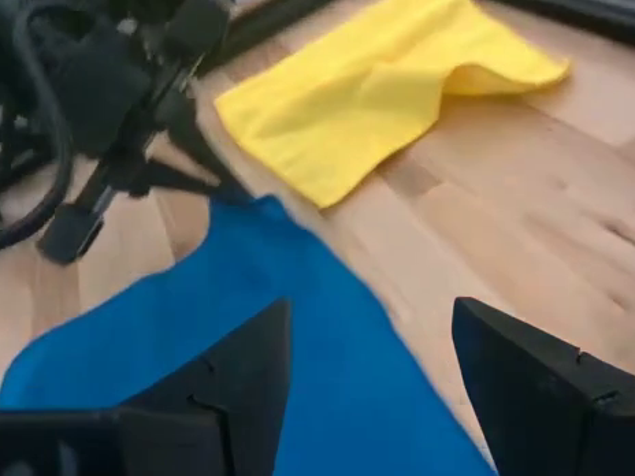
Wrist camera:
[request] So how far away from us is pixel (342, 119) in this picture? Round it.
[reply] Approximately 41 centimeters.
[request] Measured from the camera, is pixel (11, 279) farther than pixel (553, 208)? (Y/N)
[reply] Y.
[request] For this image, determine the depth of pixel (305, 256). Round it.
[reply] Approximately 32 centimeters.
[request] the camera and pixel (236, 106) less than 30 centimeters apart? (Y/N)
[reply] N.
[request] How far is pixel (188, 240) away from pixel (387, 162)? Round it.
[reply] Approximately 17 centimeters.
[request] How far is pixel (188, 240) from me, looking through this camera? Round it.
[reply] Approximately 37 centimeters.
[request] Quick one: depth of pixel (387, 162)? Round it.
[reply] Approximately 35 centimeters.
